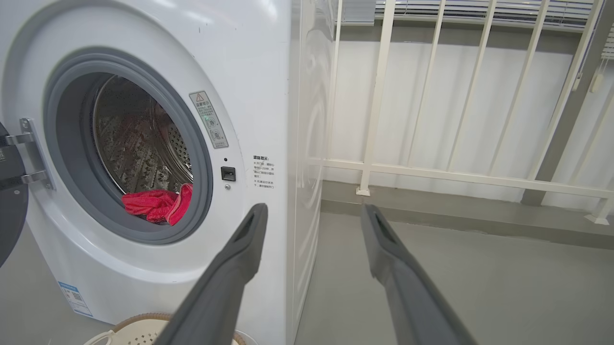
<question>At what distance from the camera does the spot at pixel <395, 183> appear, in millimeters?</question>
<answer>1405 mm</answer>
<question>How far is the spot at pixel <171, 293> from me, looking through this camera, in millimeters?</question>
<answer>477 mm</answer>
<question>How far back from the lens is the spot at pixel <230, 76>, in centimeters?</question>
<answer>29.3 cm</answer>
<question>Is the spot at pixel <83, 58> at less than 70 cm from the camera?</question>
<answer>yes</answer>
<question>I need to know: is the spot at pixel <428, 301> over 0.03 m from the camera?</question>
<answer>yes</answer>
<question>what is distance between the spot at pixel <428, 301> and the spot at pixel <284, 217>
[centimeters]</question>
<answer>30.3 cm</answer>
